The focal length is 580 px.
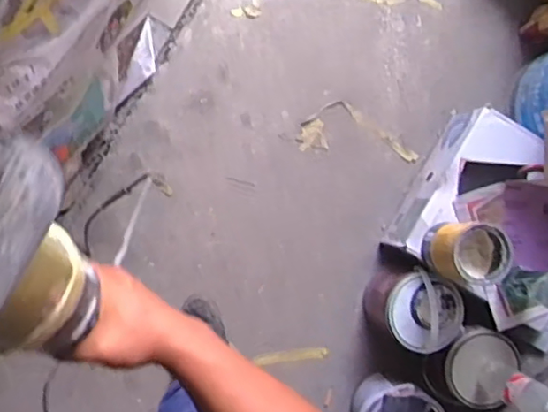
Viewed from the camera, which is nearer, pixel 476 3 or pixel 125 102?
pixel 125 102

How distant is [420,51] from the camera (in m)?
1.355

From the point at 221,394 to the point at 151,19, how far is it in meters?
0.951

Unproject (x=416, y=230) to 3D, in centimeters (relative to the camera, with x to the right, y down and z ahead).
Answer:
(28.5, 4.9, 116.6)

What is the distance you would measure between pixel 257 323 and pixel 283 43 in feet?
2.021

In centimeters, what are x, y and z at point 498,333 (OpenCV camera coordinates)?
(47.0, 26.7, 121.9)

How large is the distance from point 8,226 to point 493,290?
1126mm

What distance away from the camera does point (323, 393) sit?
132.1cm

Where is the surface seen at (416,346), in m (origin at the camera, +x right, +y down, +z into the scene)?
(0.284, 0.279, 1.163)

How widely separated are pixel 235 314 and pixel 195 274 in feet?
0.406

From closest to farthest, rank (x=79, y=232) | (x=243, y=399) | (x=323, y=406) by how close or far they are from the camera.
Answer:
(x=243, y=399) < (x=79, y=232) < (x=323, y=406)

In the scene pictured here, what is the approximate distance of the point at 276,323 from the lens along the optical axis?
51.04 inches

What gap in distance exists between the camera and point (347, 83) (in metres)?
1.324

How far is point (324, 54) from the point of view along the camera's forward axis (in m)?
1.305

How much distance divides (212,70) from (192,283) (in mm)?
460

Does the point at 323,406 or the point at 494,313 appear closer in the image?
the point at 494,313

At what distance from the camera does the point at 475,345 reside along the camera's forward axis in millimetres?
1213

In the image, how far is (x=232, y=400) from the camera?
489 mm

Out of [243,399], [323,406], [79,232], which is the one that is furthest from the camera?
[323,406]

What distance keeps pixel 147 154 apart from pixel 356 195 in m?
0.475

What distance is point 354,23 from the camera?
1.313 meters

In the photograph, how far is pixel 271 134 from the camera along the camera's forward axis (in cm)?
129.8
